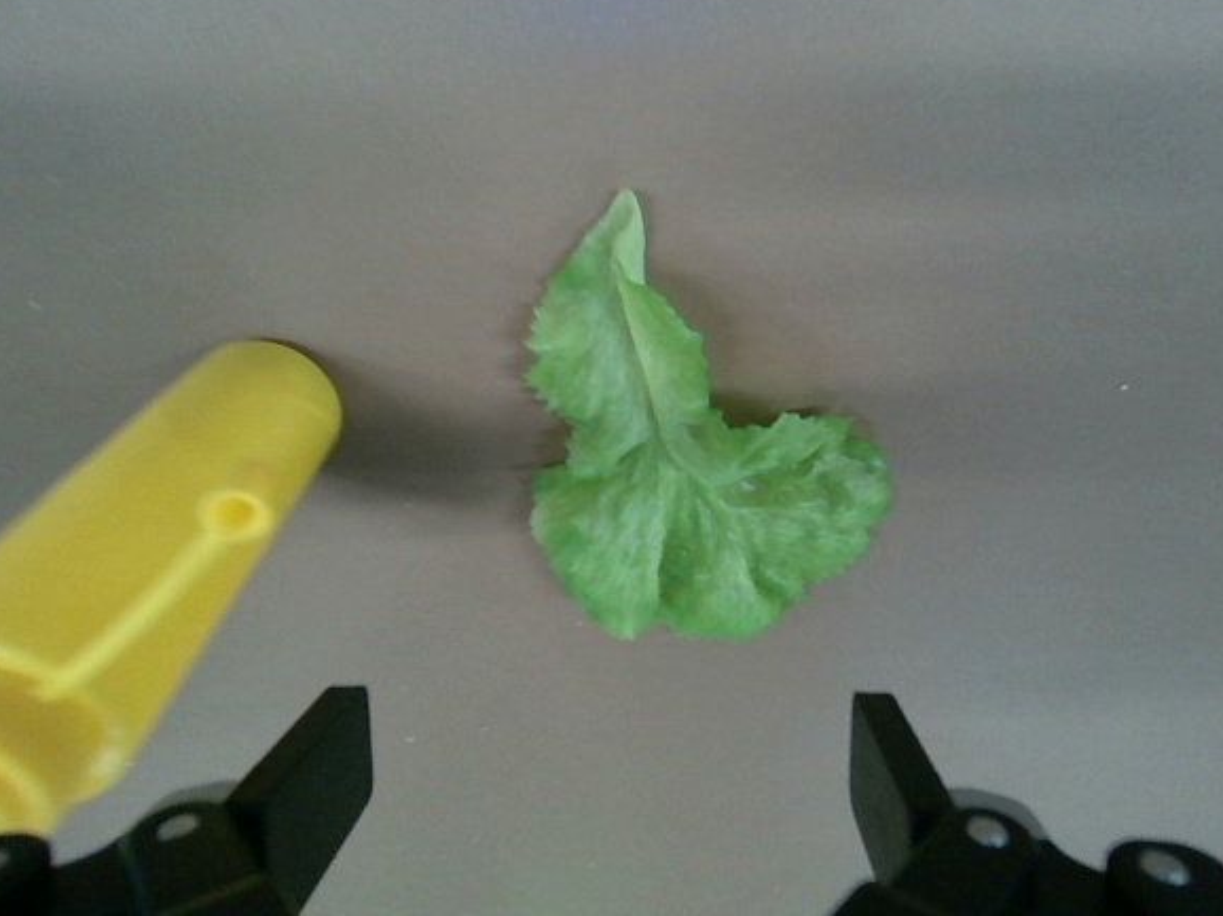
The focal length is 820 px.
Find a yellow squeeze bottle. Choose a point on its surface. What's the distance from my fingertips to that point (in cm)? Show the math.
Where the fingertips would meet: pixel (617, 709), depth ≈ 16.4 cm
Yellow squeeze bottle: pixel (119, 572), depth ≈ 16.8 cm
Forward = object depth - fingertip depth = 16.8 - 16.4 = 0.4 cm
Right of the fingertips ≈ -10.3 cm
Down from the fingertips ≈ -2.7 cm
Straight-line distance = √(forward² + right² + down²) = √(0.4² + (-10.3)² + (-2.7)²) = 10.7 cm
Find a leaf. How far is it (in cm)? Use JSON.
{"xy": [678, 519], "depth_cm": 28.7}
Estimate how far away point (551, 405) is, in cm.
26.6
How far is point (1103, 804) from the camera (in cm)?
39.4
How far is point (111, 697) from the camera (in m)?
0.154
